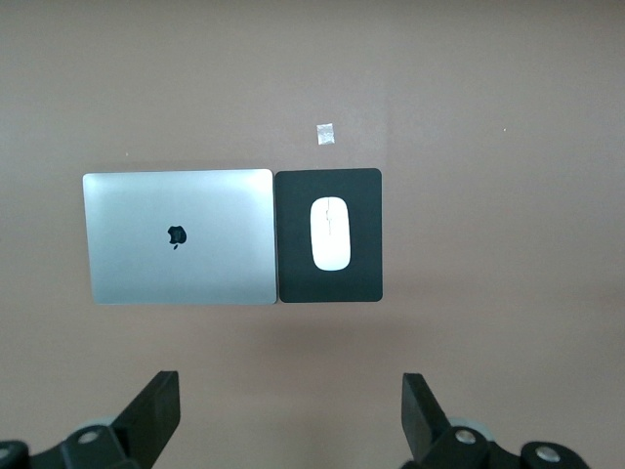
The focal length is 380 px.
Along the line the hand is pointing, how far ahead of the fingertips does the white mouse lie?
Roughly 16.7 inches.
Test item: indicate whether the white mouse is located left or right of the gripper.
Right.
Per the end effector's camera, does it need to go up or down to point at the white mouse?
Up.
